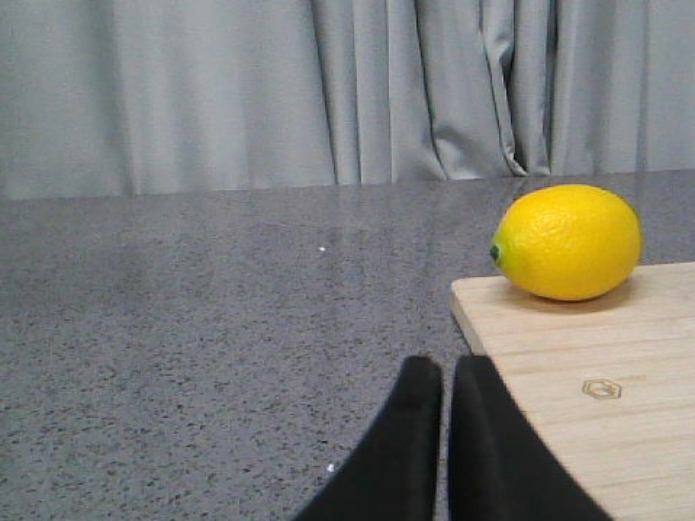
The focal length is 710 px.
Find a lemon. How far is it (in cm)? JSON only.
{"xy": [569, 238], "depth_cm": 37.3}
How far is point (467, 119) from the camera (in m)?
0.75
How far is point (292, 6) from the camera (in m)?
0.69
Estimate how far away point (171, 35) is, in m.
0.70
